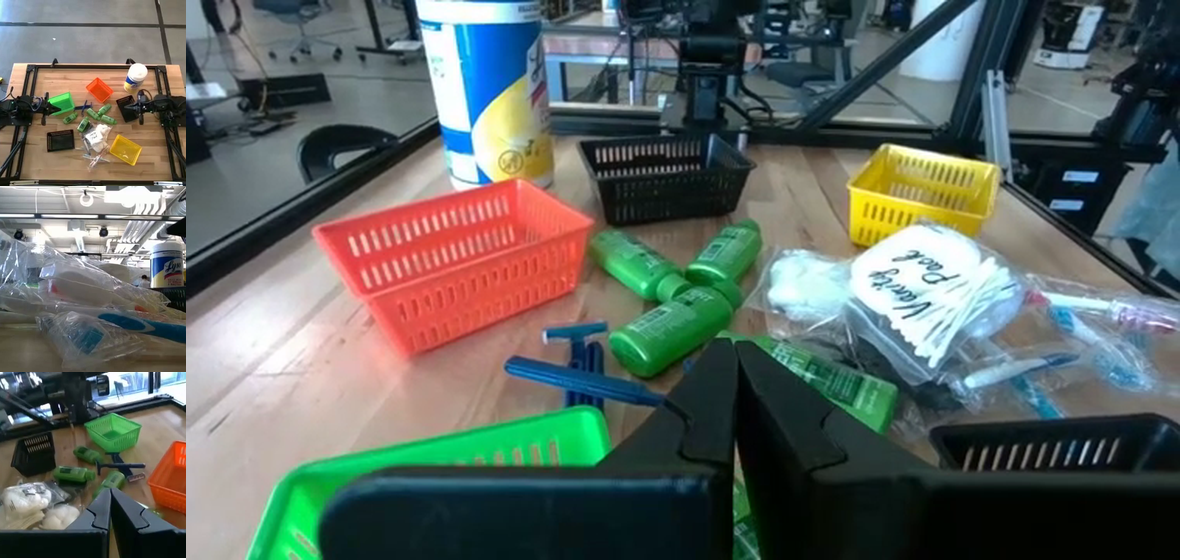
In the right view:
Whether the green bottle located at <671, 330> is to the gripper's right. No
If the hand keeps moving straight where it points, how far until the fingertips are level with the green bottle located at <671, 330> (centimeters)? 18.7
